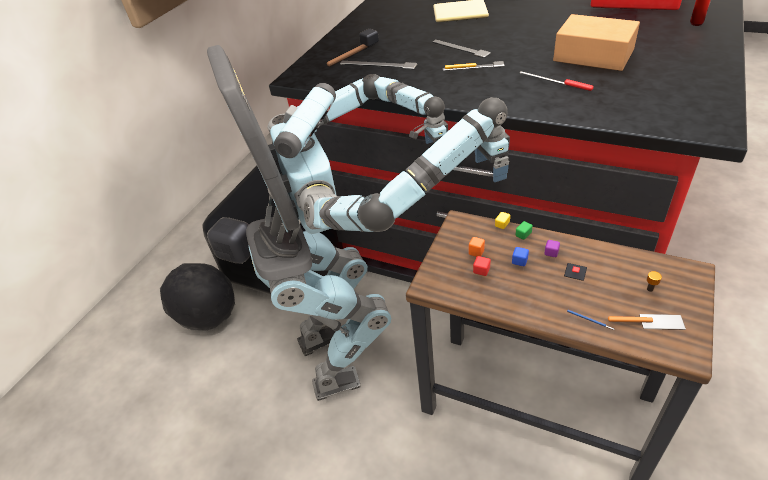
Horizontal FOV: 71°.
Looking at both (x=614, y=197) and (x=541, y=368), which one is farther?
(x=541, y=368)

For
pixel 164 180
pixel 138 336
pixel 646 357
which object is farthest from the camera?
pixel 164 180

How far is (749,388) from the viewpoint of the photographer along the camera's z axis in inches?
98.24

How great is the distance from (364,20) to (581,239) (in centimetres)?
175.6

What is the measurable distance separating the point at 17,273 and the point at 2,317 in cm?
23.5

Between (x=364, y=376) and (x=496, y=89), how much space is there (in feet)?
4.985

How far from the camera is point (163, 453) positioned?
2.559 m

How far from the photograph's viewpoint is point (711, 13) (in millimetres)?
2632

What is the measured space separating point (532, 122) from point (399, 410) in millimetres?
1452

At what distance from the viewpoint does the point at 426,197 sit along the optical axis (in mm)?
2683

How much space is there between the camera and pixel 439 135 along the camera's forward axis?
204.9 centimetres

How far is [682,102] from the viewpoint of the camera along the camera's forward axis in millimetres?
2101

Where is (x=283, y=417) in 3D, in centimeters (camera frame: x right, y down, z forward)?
(-48.8, 86.1, 263.0)

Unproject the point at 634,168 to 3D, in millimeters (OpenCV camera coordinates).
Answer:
(993, -283, 2149)

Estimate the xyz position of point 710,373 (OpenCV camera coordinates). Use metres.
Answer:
(0.982, 0.401, 1.630)

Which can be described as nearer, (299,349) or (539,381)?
(539,381)

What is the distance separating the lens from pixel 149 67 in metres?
3.290

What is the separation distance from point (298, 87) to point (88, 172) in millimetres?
1426

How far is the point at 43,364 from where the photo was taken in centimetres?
301.6

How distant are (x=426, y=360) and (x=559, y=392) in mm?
773

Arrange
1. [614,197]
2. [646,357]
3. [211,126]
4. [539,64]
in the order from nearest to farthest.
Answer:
[646,357], [614,197], [539,64], [211,126]

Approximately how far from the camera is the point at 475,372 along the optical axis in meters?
2.701

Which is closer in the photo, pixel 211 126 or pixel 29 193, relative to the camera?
pixel 29 193
